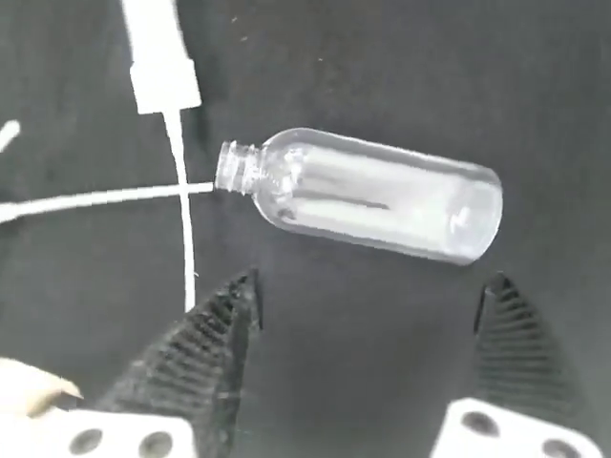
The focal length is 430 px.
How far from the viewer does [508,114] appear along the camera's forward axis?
0.199 m

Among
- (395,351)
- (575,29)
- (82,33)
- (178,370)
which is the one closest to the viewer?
(178,370)

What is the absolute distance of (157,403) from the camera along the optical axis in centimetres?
8.3

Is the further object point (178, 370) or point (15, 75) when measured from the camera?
point (15, 75)

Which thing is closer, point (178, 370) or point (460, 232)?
point (178, 370)

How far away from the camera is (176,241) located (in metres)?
0.199

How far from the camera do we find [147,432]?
7.3 centimetres

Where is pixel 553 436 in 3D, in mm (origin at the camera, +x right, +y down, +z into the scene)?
(41, 35, 70)

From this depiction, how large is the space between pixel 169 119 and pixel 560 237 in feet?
0.648

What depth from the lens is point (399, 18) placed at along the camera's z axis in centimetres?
18.0

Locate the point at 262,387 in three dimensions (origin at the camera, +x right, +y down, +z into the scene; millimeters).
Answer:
(-21, 88, 230)

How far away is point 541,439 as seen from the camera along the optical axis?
70 millimetres

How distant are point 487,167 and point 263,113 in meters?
0.109

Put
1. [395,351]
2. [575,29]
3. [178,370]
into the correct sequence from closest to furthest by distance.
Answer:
[178,370] < [575,29] < [395,351]

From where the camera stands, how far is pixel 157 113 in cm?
18.0

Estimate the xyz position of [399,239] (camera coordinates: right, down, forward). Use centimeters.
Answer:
(4.6, 0.8, 19.9)

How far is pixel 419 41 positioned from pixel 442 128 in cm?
3.9

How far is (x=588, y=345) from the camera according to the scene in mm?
247

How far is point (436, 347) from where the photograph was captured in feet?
0.772

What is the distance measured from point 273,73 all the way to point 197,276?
0.323 ft

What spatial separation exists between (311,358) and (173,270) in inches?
3.37

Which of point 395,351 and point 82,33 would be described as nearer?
point 82,33

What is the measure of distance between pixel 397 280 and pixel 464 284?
0.036m
